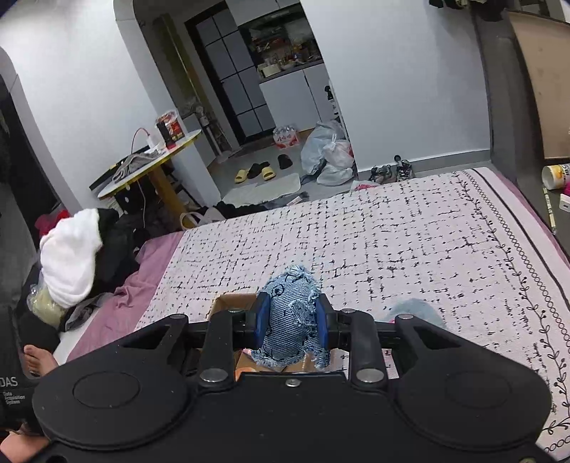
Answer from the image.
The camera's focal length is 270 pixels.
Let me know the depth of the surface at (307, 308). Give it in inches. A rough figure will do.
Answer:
Looks like 5 in.
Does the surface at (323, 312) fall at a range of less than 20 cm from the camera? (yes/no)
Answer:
Yes
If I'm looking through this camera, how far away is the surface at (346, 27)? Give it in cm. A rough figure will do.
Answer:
The depth is 107 cm.
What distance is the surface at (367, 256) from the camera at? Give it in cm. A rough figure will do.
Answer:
Somewhere near 48 cm.
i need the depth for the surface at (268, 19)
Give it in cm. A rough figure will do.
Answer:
The camera is 216 cm from the surface at (268, 19).
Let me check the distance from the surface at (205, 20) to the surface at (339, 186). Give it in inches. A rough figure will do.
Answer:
112 in
